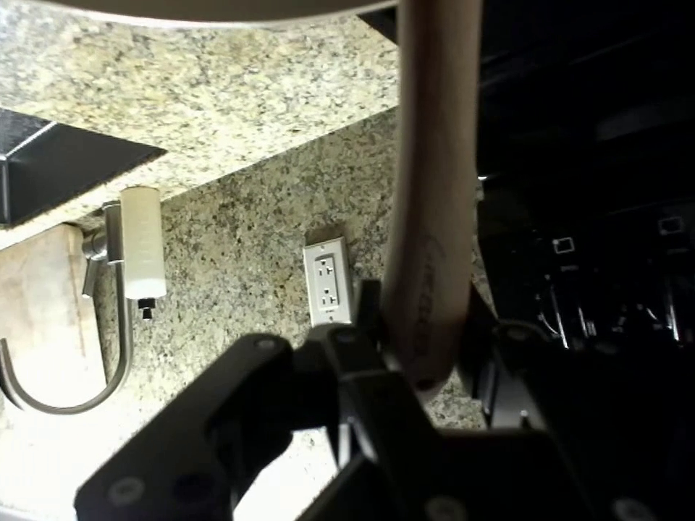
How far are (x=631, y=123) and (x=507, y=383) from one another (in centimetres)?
38.1

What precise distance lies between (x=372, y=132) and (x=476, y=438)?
620 mm

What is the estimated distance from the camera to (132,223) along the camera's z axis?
84.7cm

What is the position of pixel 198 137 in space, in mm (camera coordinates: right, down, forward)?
(-195, -161, 682)

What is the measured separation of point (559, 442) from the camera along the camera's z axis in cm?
9.2

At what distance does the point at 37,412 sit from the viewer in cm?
76.4

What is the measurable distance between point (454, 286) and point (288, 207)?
2.070 ft

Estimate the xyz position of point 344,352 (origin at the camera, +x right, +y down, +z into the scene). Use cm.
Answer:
(-0.1, 2.1, 12.0)

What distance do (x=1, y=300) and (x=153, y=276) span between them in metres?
0.561

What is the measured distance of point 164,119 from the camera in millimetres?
622

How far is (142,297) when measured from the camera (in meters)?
0.833

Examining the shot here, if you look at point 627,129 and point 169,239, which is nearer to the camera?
point 627,129

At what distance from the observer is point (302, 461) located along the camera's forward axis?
738mm

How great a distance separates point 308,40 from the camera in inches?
19.65

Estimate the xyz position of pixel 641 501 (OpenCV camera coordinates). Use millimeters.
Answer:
(39, 32, 72)

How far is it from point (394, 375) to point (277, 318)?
67.1 centimetres

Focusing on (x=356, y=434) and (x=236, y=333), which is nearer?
(x=356, y=434)

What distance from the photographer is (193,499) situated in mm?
81

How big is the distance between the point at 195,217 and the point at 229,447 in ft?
2.685

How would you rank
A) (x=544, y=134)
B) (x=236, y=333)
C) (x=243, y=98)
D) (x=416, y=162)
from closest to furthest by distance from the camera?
(x=416, y=162)
(x=544, y=134)
(x=243, y=98)
(x=236, y=333)

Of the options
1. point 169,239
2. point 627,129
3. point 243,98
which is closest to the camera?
point 627,129

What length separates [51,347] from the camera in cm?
102.4

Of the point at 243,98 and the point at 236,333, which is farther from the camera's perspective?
the point at 236,333
